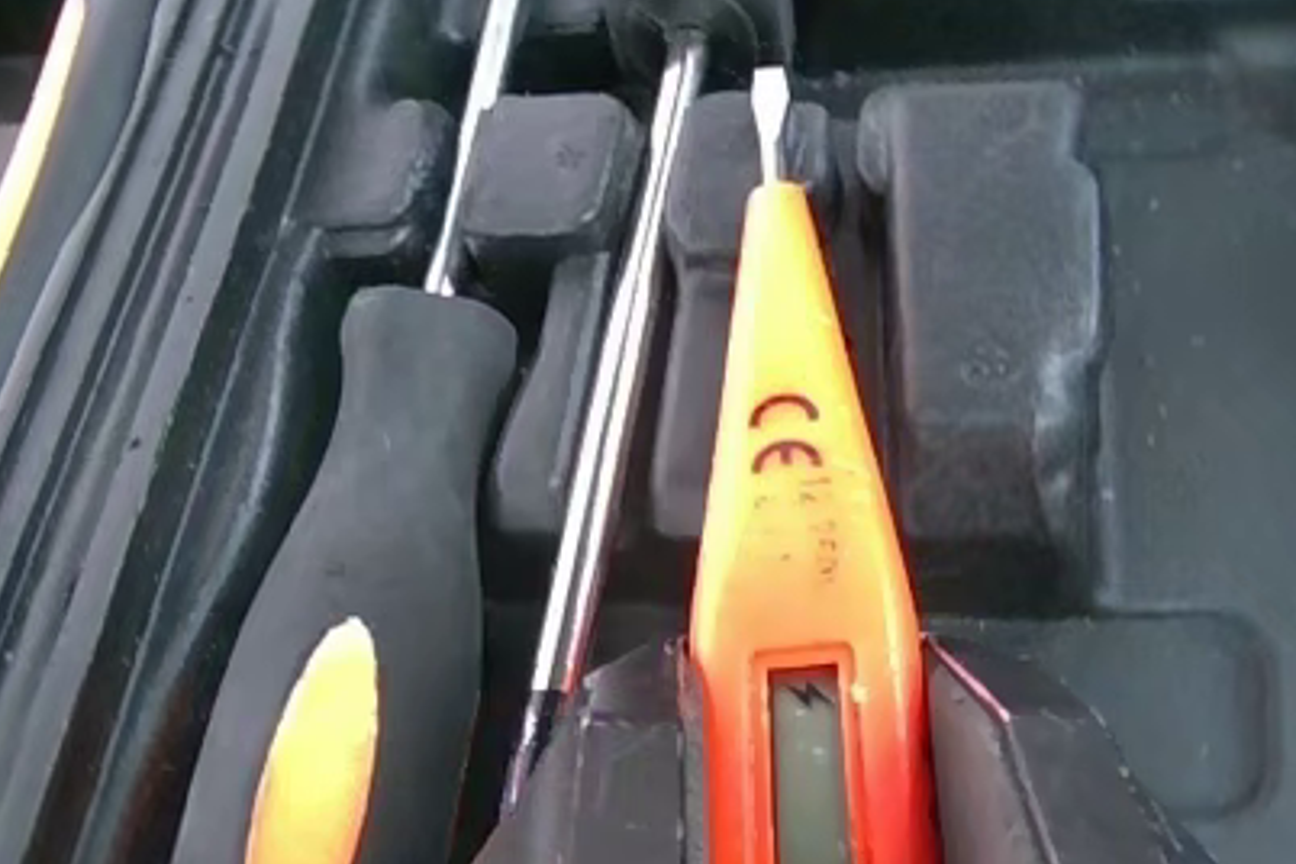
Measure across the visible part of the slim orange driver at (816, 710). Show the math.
Actual size ≈ 1.5 cm
Edge pixels: (702, 713), (924, 708)
Size in pixels = √((924 - 702)² + (713 - 708)²) = 222 px
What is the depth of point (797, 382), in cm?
10.0
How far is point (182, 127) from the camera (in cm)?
13.4
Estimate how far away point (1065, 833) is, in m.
0.069
